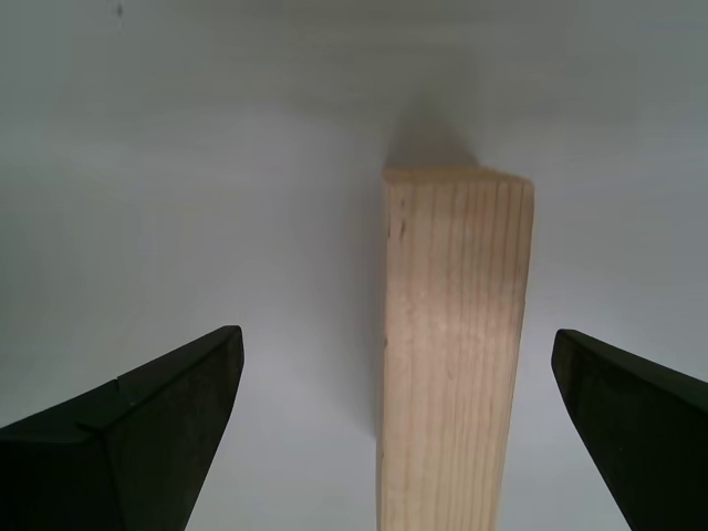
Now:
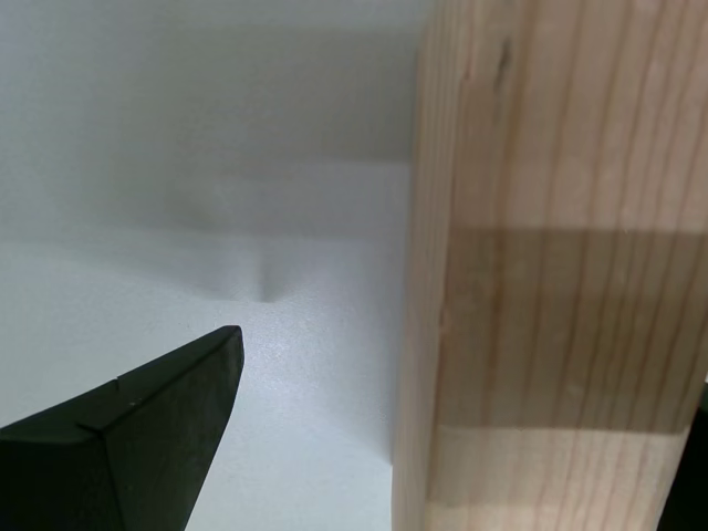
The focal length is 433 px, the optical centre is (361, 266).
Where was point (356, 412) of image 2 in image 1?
[349, 394]
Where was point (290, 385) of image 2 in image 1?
[301, 373]
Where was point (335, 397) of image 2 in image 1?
[334, 383]
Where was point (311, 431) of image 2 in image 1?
[315, 410]
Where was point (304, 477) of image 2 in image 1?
[310, 448]
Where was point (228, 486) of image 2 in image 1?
[251, 457]
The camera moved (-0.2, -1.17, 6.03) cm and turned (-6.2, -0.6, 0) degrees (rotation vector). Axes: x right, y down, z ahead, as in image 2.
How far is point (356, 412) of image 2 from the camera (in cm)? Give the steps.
Same point in image 1: (349, 394)
Lens distortion: small
With the camera's turn undone = (349, 394) rotated by (6.2, 0.6, 0) degrees = (354, 344)
Shift in y = 344 - 412 = -68 px
Pixels from centre = 344 - 266 = 78 px
Depth = (focal length × move down - pixels from centre × move ahead) / shift = (433 × (-1.17) - 78 × 6.03) / (-68) = (-506.61 - 470.34) / (-68) = -976.95 / (-68) = 14.4 cm
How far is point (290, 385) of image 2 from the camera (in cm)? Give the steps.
Same point in image 1: (301, 373)
Lens distortion: small
With the camera's turn undone = (301, 373) rotated by (6.2, 0.6, 0) degrees = (307, 324)
Shift in y = 324 - 385 = -61 px
Pixels from centre = 324 - 266 = 58 px
Depth = (focal length × move down - pixels from centre × move ahead) / shift = (433 × (-1.17) - 58 × 6.03) / (-61) = (-506.61 - 349.74) / (-61) = -856.35 / (-61) = 14.0 cm
